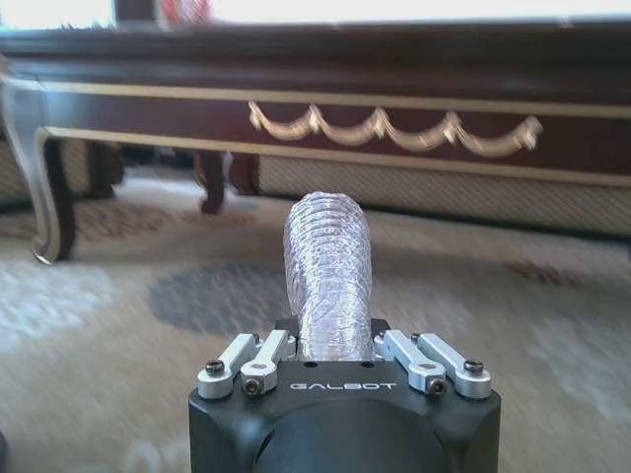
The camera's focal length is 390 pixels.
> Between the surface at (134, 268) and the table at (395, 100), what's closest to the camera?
The table at (395, 100) sits closer.
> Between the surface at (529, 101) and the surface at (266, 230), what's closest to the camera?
The surface at (529, 101) sits closer.
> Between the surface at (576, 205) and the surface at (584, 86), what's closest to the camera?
The surface at (584, 86) sits closer.
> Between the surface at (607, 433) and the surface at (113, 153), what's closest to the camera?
The surface at (607, 433) sits closer.
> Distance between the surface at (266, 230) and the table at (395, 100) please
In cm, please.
85.4 centimeters or so.
